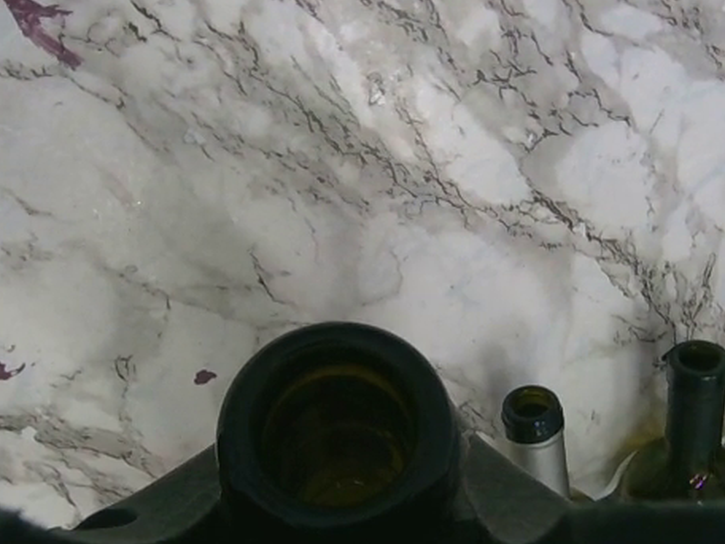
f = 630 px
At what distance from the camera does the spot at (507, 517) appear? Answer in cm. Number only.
6.9
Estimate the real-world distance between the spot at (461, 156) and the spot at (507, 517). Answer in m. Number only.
0.208
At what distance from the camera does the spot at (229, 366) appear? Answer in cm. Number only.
27.8
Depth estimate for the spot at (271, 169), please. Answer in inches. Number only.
9.5
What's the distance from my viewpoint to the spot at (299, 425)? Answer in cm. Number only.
11.7
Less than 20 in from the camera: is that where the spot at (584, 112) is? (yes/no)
Yes
